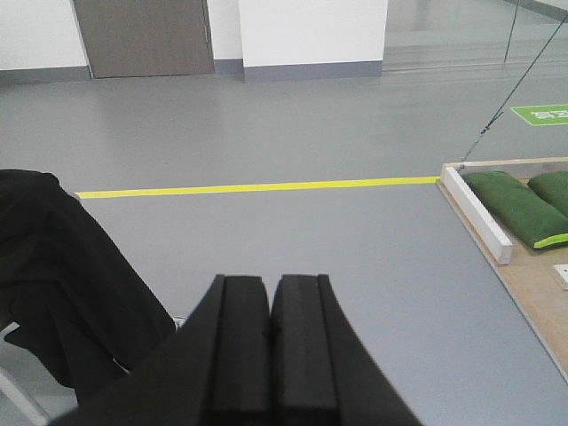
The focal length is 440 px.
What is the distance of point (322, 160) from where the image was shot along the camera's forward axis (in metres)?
2.10

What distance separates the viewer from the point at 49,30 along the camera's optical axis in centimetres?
324.1

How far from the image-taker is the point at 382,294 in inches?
52.58

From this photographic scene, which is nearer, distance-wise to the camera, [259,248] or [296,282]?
[296,282]

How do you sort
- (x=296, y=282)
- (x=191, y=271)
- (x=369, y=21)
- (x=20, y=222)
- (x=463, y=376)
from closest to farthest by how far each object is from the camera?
1. (x=296, y=282)
2. (x=20, y=222)
3. (x=463, y=376)
4. (x=191, y=271)
5. (x=369, y=21)

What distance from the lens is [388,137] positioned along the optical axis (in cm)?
226.7

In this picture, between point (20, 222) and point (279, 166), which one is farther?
point (279, 166)

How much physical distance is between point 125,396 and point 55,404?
1.23 m

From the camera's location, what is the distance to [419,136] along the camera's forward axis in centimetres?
225.6

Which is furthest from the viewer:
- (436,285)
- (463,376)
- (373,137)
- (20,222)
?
(373,137)

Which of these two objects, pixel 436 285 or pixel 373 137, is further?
pixel 373 137

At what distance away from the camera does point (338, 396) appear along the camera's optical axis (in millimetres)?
82

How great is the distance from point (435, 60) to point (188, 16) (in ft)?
5.96

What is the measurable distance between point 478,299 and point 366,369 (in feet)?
4.47

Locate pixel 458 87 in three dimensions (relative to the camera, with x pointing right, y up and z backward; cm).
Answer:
(118.5, 67.2, -280.4)

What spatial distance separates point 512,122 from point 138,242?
1.98m

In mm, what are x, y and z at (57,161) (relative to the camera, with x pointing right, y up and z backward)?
(-1097, 159, -2262)

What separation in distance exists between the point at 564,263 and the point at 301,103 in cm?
174.8

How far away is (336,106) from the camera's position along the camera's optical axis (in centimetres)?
267.8

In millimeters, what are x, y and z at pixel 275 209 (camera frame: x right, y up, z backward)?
(14, -64, -1762)

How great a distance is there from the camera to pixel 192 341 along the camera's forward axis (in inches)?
3.77

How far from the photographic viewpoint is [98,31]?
3258 millimetres

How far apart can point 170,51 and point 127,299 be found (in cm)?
285.9
